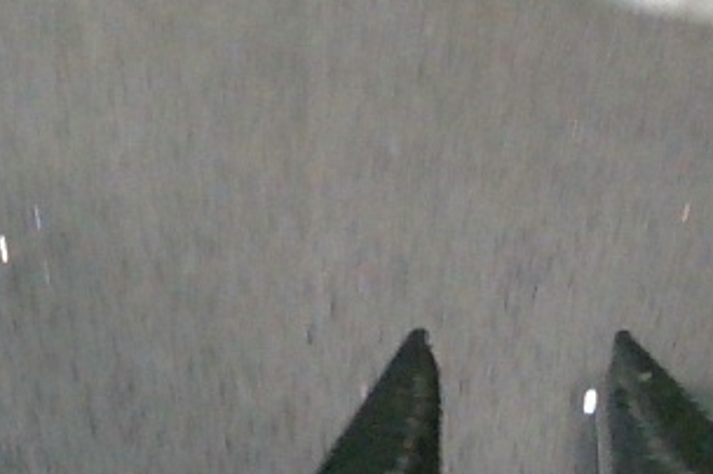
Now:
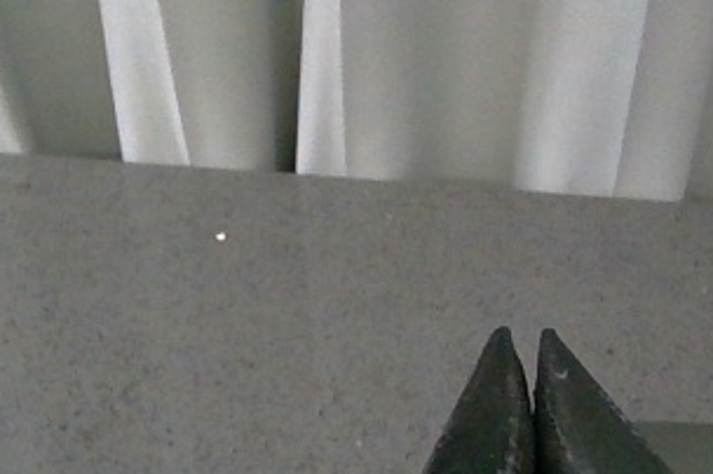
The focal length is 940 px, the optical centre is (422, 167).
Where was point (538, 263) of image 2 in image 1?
[639, 118]
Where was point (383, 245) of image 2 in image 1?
[419, 68]
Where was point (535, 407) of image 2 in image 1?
on the gripper
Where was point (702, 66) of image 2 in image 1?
out of view
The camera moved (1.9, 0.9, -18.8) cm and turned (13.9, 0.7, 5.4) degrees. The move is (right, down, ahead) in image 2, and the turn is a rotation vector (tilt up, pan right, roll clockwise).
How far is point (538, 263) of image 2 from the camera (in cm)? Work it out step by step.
In image 1: (639, 118)
Lens distortion: small
With the camera's turn undone = (639, 118) rotated by (-13.9, -0.7, -5.4) degrees = (635, 328)
Parallax in x = 635 − 538 = 97 px
Pixels from centre = 635 − 422 = 213 px
Depth = (focal length × move right − pixels from centre × move ahead) ÷ parallax = (940 × 1.9 − 213 × (-18.8)) ÷ 97 = (1786 − (-4004.4)) ÷ 97 = 5790.4 ÷ 97 = 59.7 cm
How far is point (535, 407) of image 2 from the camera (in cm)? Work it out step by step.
In image 1: it moves with the camera, so can't triangulate
Depth by eye ≈ 8.5 cm
